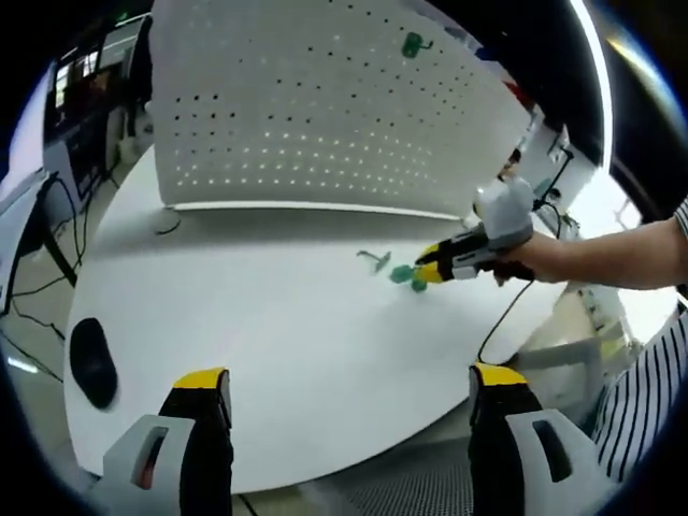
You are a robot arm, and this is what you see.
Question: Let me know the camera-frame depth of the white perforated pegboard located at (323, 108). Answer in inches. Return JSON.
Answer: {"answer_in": 10.1}

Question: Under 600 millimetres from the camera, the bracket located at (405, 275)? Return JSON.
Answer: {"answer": true}

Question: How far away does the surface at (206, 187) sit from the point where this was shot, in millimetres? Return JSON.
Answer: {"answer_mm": 285}

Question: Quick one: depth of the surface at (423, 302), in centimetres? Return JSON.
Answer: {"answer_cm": 33.3}

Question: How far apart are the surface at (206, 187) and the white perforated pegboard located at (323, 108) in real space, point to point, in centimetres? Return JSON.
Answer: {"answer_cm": 20.5}

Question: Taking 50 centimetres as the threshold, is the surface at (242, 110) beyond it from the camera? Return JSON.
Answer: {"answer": false}

